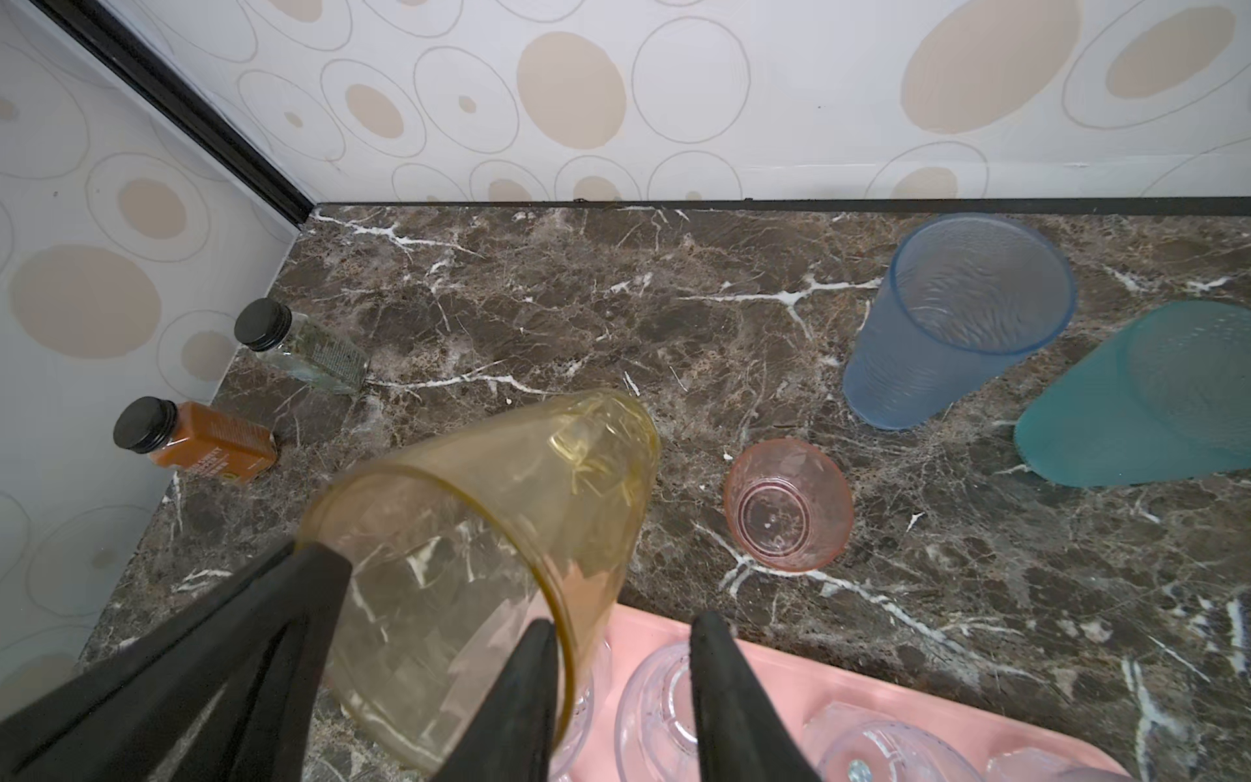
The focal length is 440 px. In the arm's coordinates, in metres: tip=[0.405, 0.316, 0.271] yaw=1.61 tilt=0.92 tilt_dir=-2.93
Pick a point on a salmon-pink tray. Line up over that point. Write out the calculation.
Salmon-pink tray: at (801, 682)
Going straight down, the gripper lands at: (699, 615)
Error right in the picture ≈ 0.064 m
Error up in the picture ≈ -0.038 m
Picture right, in the arm's axes = (cos(yaw), sin(yaw)) = (cos(1.61), sin(1.61)) = (-0.039, 0.999)
Picture up, in the arm's axes = (-sin(yaw), cos(yaw)) = (-0.999, -0.039)
Move = error right × picture right + error up × picture up = 0.064 × (-0.039, 0.999) + (-0.038) × (-0.999, -0.039) = (0.035, 0.065) m
Target = tip + move = (0.405, 0.316) + (0.035, 0.065) = (0.440, 0.381) m
Length of the move = √(0.035² + 0.065²) = 0.074 m
Lined up before moving (within 0.02 m)? 0.074 ≥ 0.02, so no
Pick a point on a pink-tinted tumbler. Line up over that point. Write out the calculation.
Pink-tinted tumbler: at (788, 495)
Going straight down, the gripper lands at: (699, 615)
Error right in the picture ≈ 0.073 m
Error up in the picture ≈ 0.076 m
Picture right, in the arm's axes = (cos(yaw), sin(yaw)) = (cos(1.61), sin(1.61)) = (-0.039, 0.999)
Picture up, in the arm's axes = (-sin(yaw), cos(yaw)) = (-0.999, -0.039)
Move = error right × picture right + error up × picture up = 0.073 × (-0.039, 0.999) + 0.076 × (-0.999, -0.039) = (-0.079, 0.070) m
Target = tip + move = (0.405, 0.316) + (-0.079, 0.070) = (0.326, 0.386) m
Length of the move = √((-0.079)² + 0.070²) = 0.106 m
Lined up before moving (within 0.02 m)? 0.106 ≥ 0.02, so no
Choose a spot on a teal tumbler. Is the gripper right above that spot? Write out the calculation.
Teal tumbler: at (1144, 416)
Going straight down, the gripper lands at: (699, 615)
Error right in the picture ≈ 0.232 m
Error up in the picture ≈ 0.084 m
Picture right, in the arm's axes = (cos(yaw), sin(yaw)) = (cos(1.61), sin(1.61)) = (-0.039, 0.999)
Picture up, in the arm's axes = (-sin(yaw), cos(yaw)) = (-0.999, -0.039)
Move = error right × picture right + error up × picture up = 0.232 × (-0.039, 0.999) + 0.084 × (-0.999, -0.039) = (-0.093, 0.228) m
Target = tip + move = (0.405, 0.316) + (-0.093, 0.228) = (0.312, 0.544) m
Length of the move = √((-0.093)² + 0.228²) = 0.246 m
Lined up (within 0.02 m)? 0.246 ≥ 0.02, so no
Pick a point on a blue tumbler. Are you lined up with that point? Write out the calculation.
Blue tumbler: at (984, 267)
Going straight down, the gripper lands at: (699, 615)
Error right in the picture ≈ 0.178 m
Error up in the picture ≈ 0.163 m
Picture right, in the arm's axes = (cos(yaw), sin(yaw)) = (cos(1.61), sin(1.61)) = (-0.039, 0.999)
Picture up, in the arm's axes = (-sin(yaw), cos(yaw)) = (-0.999, -0.039)
Move = error right × picture right + error up × picture up = 0.178 × (-0.039, 0.999) + 0.163 × (-0.999, -0.039) = (-0.170, 0.171) m
Target = tip + move = (0.405, 0.316) + (-0.170, 0.171) = (0.235, 0.487) m
Length of the move = √((-0.170)² + 0.171²) = 0.241 m
Lined up (within 0.02 m)? 0.241 ≥ 0.02, so no
